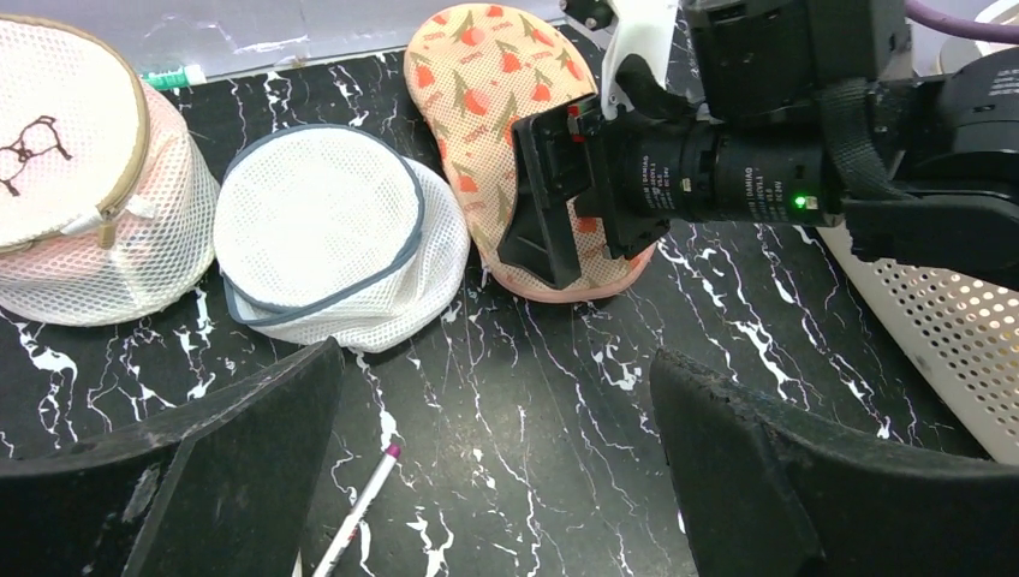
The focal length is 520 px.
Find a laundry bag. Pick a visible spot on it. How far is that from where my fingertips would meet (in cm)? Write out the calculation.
Where the fingertips would meet: at (493, 359), depth ≈ 14.9 cm
Laundry bag: at (107, 183), depth ≈ 31.8 cm
Forward = object depth - fingertip depth = 31.8 - 14.9 = 16.9 cm
Right of the fingertips ≈ -24.1 cm
Down from the fingertips ≈ -8.7 cm
Straight-line distance = √(forward² + right² + down²) = √(16.9² + (-24.1)² + (-8.7)²) = 30.7 cm
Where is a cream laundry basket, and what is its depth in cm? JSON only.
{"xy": [946, 313], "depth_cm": 40.7}
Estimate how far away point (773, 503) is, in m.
0.080
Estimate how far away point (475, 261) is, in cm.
43.9
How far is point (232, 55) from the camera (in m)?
0.485
